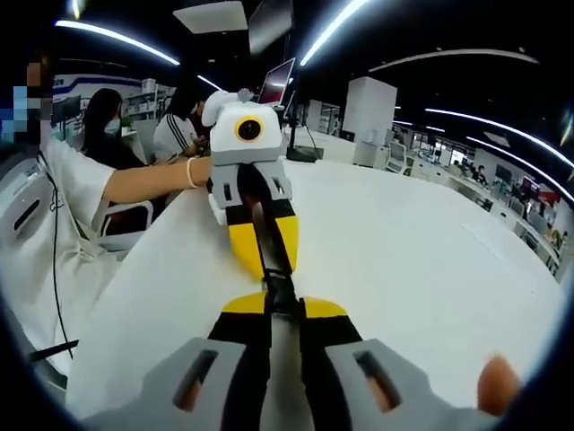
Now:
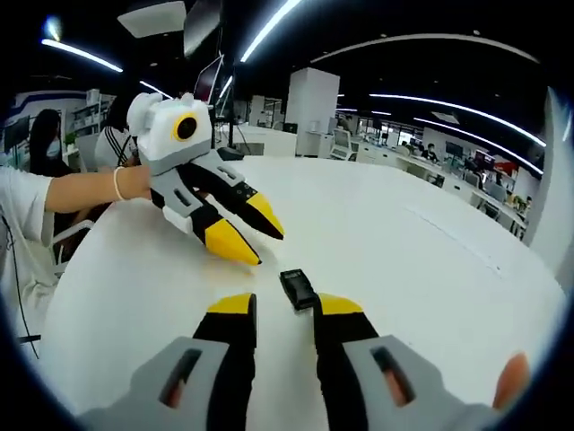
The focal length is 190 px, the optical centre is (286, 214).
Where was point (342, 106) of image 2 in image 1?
[398, 118]
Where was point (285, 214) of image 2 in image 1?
[358, 216]
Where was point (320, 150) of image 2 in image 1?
[376, 161]
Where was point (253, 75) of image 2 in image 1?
[312, 80]
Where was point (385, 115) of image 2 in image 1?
[439, 131]
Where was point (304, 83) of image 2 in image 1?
[362, 91]
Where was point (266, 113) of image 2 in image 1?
[323, 119]
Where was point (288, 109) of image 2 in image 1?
[345, 116]
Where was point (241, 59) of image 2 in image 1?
[301, 63]
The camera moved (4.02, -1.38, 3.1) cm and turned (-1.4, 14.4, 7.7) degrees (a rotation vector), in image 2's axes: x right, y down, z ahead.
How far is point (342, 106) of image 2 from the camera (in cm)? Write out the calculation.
Match in image 1: (398, 118)
Lens distortion: too large to triangulate
Estimated depth ≈ 537.3 cm
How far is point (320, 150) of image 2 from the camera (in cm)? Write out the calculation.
Match in image 1: (376, 161)
Lens distortion: too large to triangulate
Estimated depth ≈ 383.8 cm
